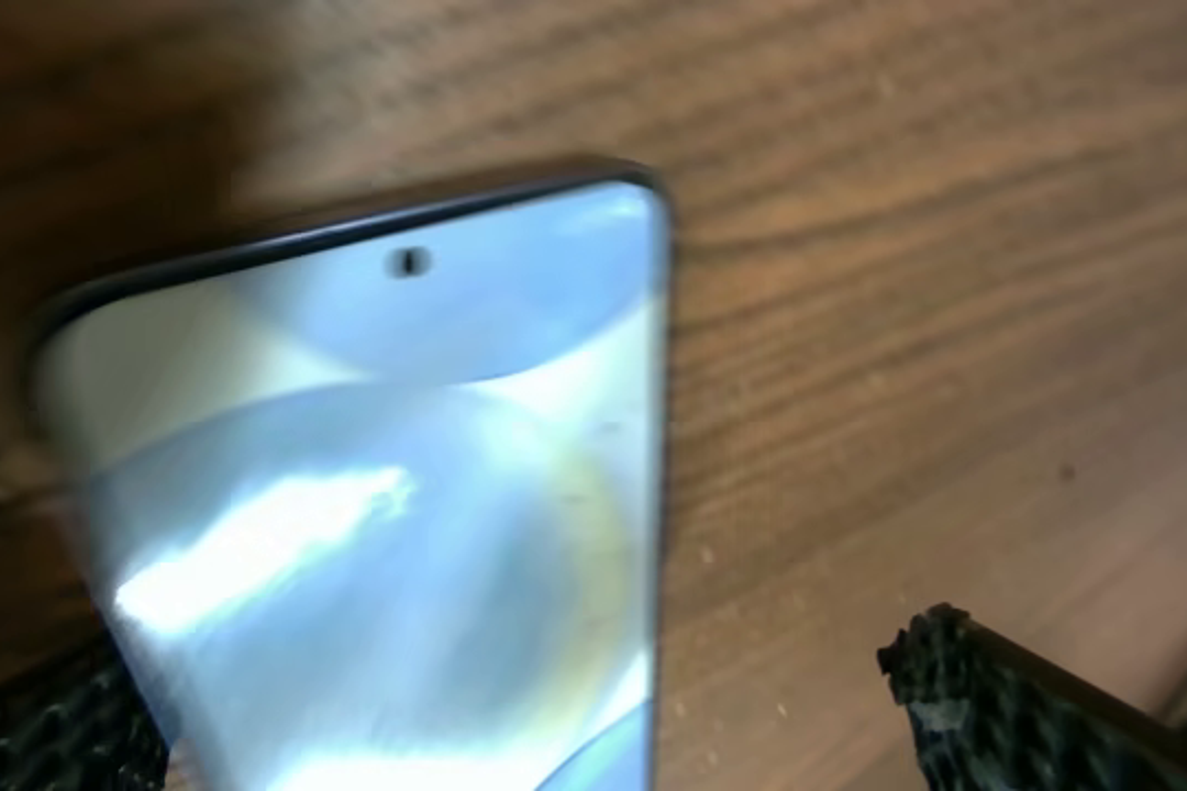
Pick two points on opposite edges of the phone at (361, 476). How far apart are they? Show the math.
Physical size ≈ 8.0 cm
Endpoints: (71, 476), (660, 476)
Apparent size = 660 − 71 = 589 px
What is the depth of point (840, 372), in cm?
12.7
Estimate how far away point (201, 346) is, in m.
0.072
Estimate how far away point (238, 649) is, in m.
0.087
